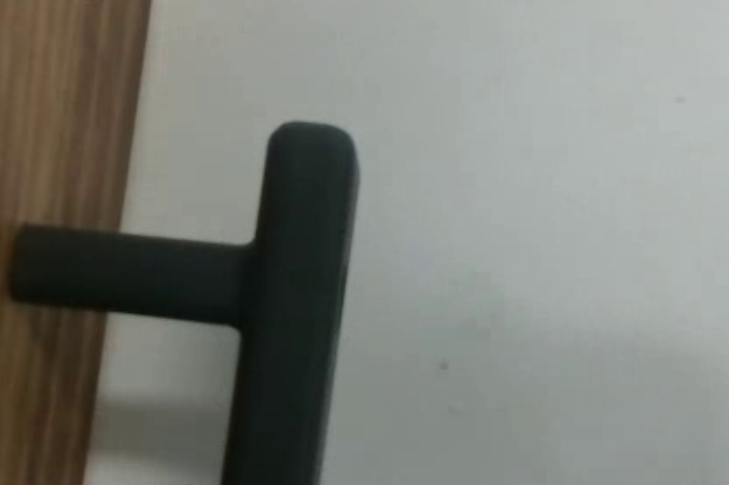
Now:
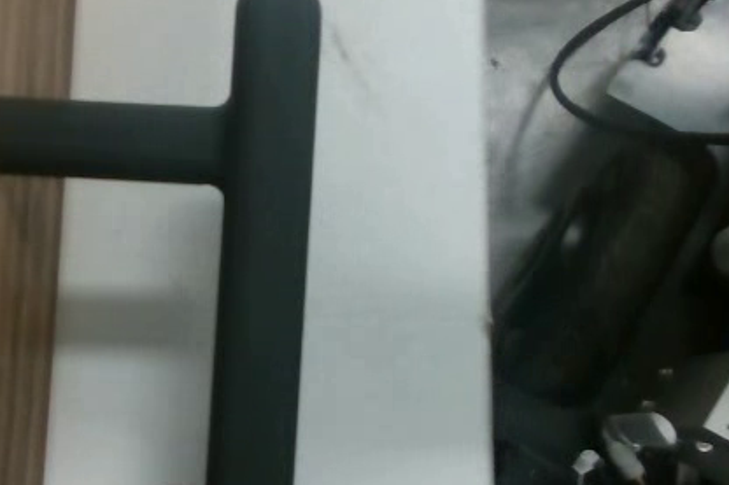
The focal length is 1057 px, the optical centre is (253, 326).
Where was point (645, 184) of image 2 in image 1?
out of view
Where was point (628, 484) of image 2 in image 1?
out of view
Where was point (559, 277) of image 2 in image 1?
out of view
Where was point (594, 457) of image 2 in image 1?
out of view
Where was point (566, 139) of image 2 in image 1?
out of view
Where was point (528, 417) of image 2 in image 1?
out of view
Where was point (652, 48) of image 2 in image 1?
out of view
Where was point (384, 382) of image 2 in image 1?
out of view
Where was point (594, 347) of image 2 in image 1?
out of view
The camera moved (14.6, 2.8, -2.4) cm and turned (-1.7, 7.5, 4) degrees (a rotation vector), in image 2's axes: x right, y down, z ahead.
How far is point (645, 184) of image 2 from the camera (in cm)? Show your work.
Match in image 1: out of view, so can't triangulate
Depth by eye ≈ 65.3 cm
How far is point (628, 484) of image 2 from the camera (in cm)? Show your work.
Match in image 1: out of view, so can't triangulate
Depth by eye ≈ 63.1 cm
